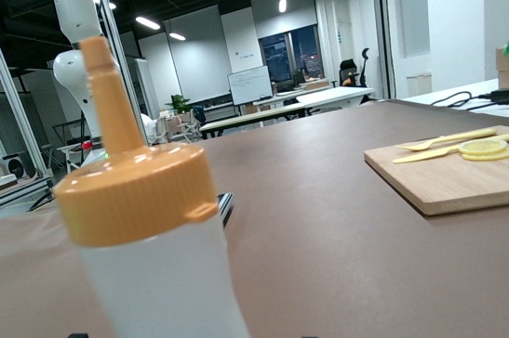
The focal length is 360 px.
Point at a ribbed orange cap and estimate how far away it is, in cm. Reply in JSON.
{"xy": [138, 194], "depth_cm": 9.7}
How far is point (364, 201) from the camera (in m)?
0.485
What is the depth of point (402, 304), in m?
0.265
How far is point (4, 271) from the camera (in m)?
0.547
